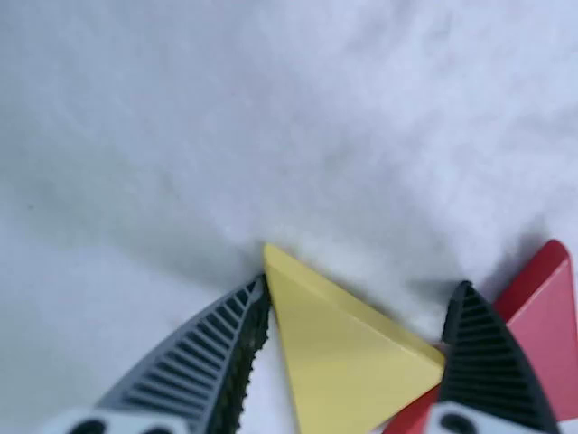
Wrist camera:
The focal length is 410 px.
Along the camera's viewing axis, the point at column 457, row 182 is 9.8 centimeters out.
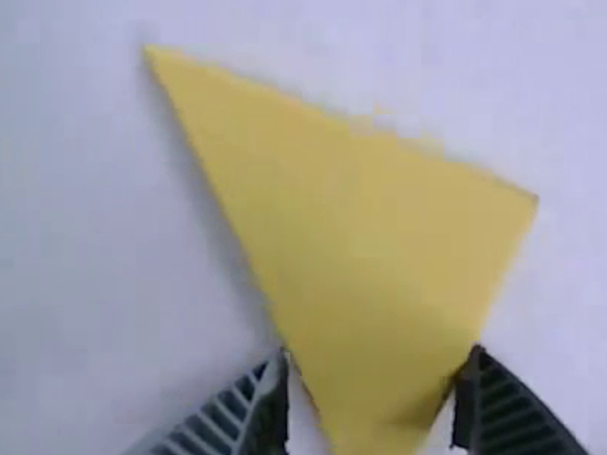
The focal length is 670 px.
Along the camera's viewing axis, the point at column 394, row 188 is 12.0 centimeters out.
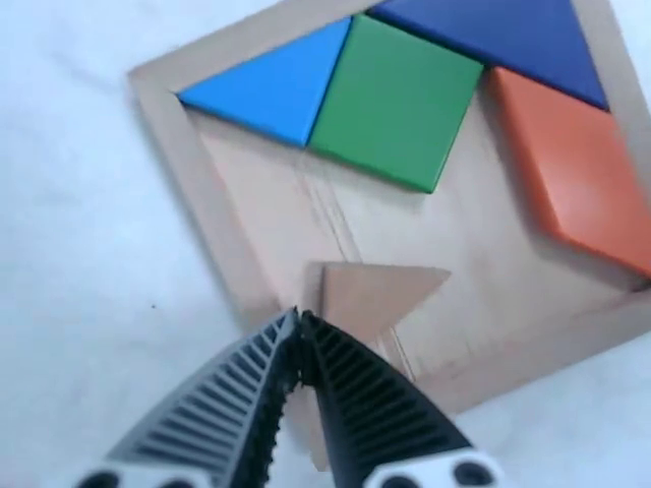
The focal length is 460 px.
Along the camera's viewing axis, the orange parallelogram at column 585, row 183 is 12.4 centimeters out.
